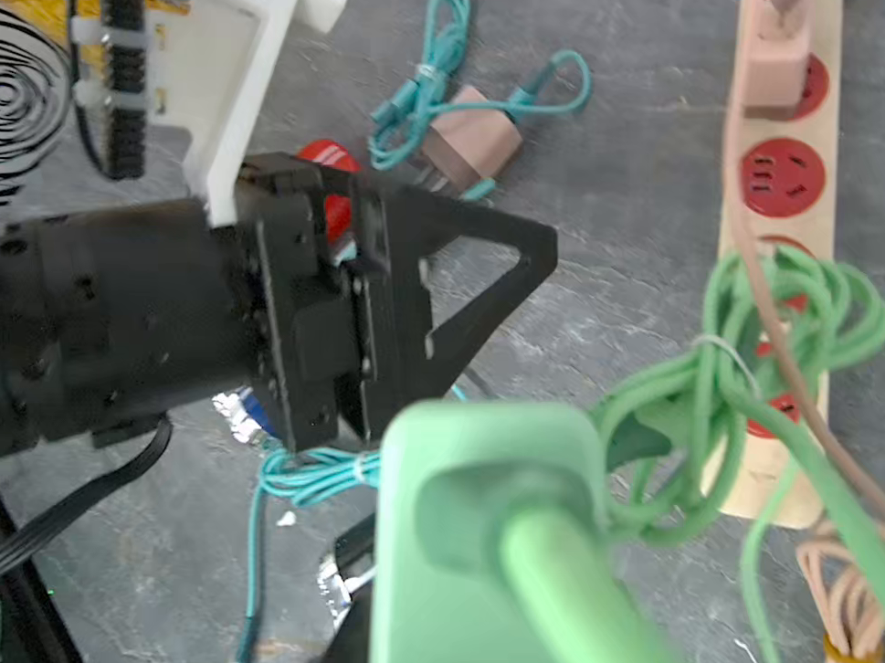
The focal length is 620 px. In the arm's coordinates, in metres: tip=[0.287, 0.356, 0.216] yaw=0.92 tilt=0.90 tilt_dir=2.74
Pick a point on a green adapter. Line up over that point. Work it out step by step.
Green adapter: pixel (487, 570)
Spot straight below the gripper: (493, 611)
Error right in the image ≈ 0.010 m
Error up in the image ≈ 0.006 m
Image right, in the arm's axes = (cos(yaw), sin(yaw)) = (cos(0.92), sin(0.92)) = (0.606, 0.796)
Image up, in the arm's axes = (-sin(yaw), cos(yaw)) = (-0.796, 0.606)
Move = error right × image right + error up × image up = 0.010 × (0.606, 0.796) + 0.006 × (-0.796, 0.606) = (0.001, 0.012) m
Goal = tip + move = (0.287, 0.356) + (0.001, 0.012) = (0.288, 0.368) m
Length of the move = √(0.001² + 0.012²) = 0.012 m
Lined up already (within 0.02 m)? 0.012 < 0.02, so yes
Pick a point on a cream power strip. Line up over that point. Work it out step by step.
Cream power strip: pixel (760, 499)
Spot straight below the gripper: (493, 611)
Error right in the image ≈ 0.057 m
Error up in the image ≈ 0.024 m
Image right, in the arm's axes = (cos(yaw), sin(yaw)) = (cos(0.92), sin(0.92)) = (0.606, 0.796)
Image up, in the arm's axes = (-sin(yaw), cos(yaw)) = (-0.796, 0.606)
Move = error right × image right + error up × image up = 0.057 × (0.606, 0.796) + 0.024 × (-0.796, 0.606) = (0.015, 0.060) m
Goal = tip + move = (0.287, 0.356) + (0.015, 0.060) = (0.302, 0.416) m
Length of the move = √(0.015² + 0.060²) = 0.062 m
Lined up already (within 0.02 m)? 0.062 ≥ 0.02, so no
